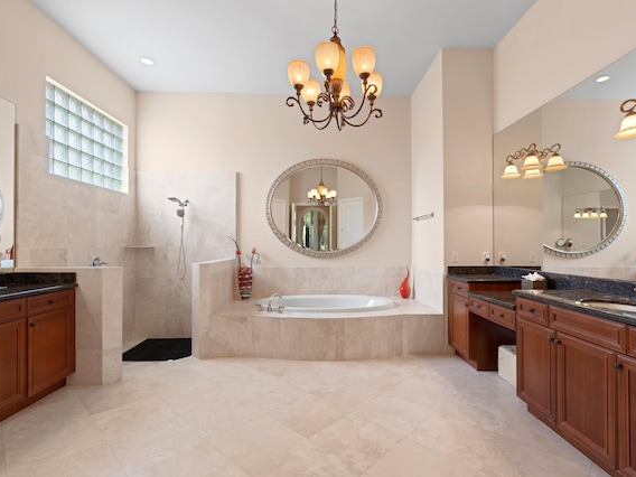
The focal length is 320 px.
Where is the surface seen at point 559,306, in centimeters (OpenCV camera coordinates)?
(145, 41, 186)

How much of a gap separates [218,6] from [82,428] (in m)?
3.38

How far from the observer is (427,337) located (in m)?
3.37

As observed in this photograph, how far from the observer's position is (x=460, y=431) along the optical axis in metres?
1.97

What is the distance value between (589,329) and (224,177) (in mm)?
4010

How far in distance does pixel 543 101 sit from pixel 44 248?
4634 mm

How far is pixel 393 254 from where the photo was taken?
436 centimetres

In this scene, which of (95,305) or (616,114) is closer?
(616,114)

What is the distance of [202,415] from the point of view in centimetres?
220

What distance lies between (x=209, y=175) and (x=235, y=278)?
1436 mm

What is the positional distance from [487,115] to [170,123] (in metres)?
3.97

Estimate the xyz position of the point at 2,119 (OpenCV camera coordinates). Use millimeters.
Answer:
(-2506, -950, 2563)

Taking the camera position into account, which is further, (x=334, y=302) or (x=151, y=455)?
(x=334, y=302)

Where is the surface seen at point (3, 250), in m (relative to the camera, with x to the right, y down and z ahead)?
(-2.51, 0.09, 2.57)

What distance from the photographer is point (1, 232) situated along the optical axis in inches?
100

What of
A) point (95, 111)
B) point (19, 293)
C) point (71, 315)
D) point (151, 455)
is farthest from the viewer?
point (95, 111)

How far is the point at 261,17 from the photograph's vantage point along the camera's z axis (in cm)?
289

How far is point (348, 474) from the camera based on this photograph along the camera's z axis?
5.28 feet

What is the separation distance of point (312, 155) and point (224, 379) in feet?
9.72

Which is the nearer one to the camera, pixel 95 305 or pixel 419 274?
pixel 95 305

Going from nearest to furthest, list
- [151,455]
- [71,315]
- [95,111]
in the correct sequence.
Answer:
[151,455] → [71,315] → [95,111]

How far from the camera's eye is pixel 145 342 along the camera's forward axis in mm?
4047

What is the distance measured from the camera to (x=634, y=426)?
4.54 ft
